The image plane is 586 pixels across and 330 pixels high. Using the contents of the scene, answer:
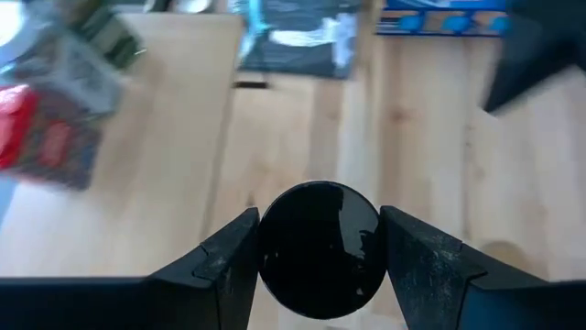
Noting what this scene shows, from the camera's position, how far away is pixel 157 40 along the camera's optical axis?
322 millimetres

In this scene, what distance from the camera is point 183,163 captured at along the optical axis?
0.907 ft

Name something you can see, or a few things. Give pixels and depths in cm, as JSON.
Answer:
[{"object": "black lid", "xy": [319, 247], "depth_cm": 9.4}]

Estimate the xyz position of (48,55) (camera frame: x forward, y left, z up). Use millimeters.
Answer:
(223, 187, 85)

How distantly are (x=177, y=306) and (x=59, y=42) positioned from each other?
0.916 ft

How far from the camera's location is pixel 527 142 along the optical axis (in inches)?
15.84

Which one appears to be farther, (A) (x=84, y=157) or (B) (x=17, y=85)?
(A) (x=84, y=157)

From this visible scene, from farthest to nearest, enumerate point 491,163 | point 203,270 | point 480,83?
point 480,83 > point 491,163 > point 203,270

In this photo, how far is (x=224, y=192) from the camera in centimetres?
41.9

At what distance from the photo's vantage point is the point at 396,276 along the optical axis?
89 mm

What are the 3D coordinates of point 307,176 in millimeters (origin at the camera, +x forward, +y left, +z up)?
(415, -17, -13)

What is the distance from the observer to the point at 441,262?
6.4 centimetres

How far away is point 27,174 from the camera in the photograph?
224 millimetres

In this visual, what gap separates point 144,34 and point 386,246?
349 millimetres

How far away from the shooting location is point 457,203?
1.269 ft

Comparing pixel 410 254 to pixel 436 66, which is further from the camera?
pixel 436 66

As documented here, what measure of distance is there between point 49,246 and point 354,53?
451 mm

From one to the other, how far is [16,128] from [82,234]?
0.103 meters
